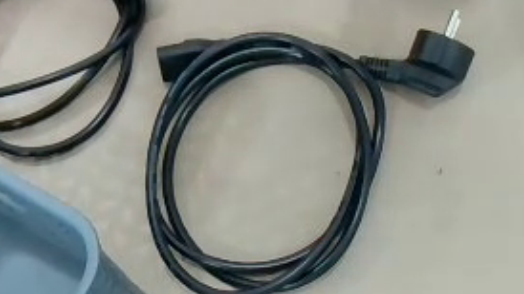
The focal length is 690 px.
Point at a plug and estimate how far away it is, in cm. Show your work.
Position in the image: (436, 63)
Opposite edges: (413, 45), (439, 96)
Span in the image = sqrt((439 - 413)^2 + (96 - 45)^2) = 57 px
Real span: about 3.4 cm
Distance = focal length * real span / span in the image = 690 * 3.4 / 57 = 41.2 cm
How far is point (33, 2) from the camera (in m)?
0.468
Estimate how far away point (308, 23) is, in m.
0.433
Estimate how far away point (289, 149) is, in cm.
41.2
